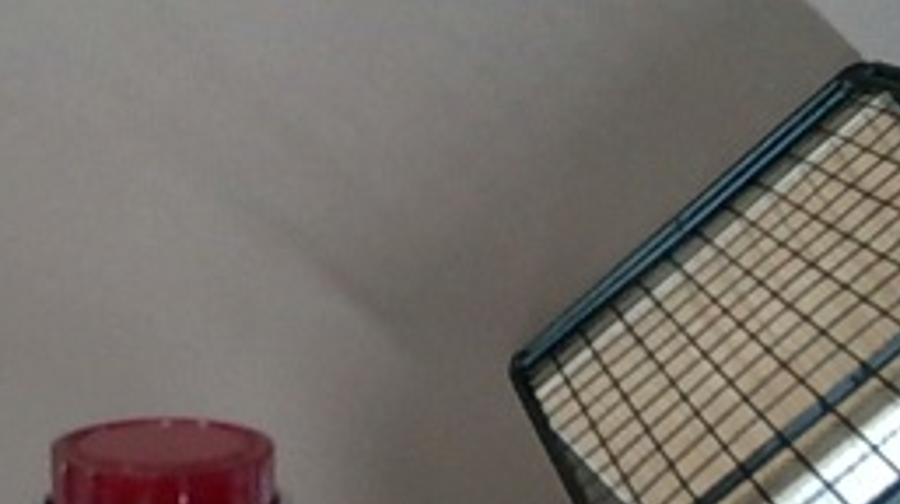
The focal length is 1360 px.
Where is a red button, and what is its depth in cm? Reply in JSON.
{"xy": [127, 474], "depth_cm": 13.4}
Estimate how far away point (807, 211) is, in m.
0.418
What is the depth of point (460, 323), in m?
0.480
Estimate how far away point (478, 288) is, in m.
0.476
